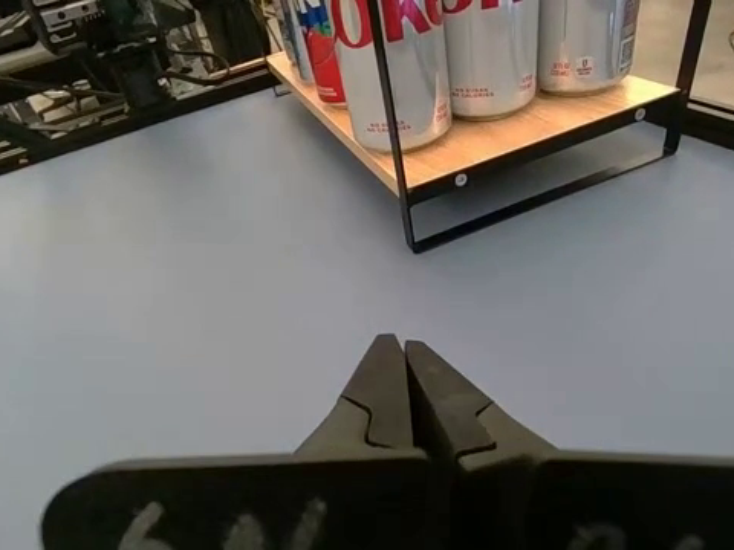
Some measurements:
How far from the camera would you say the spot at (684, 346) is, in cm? 21.9
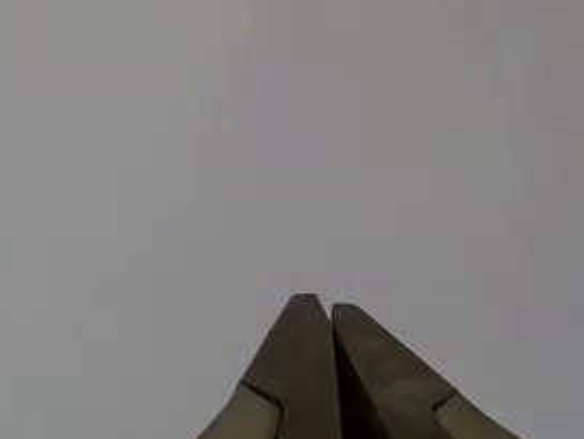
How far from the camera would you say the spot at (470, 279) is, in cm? 25.5
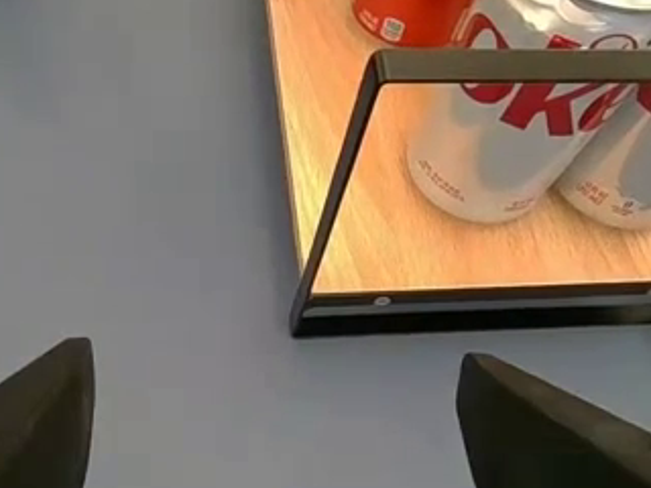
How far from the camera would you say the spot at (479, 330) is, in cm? 34.3
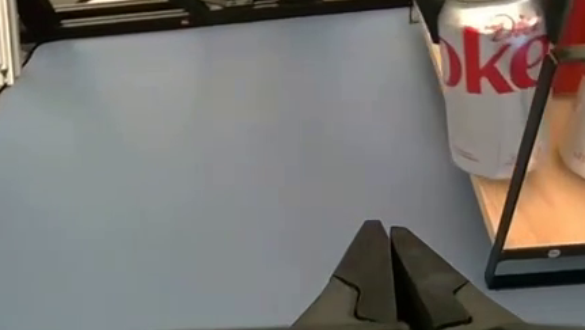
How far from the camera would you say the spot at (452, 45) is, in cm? 24.8
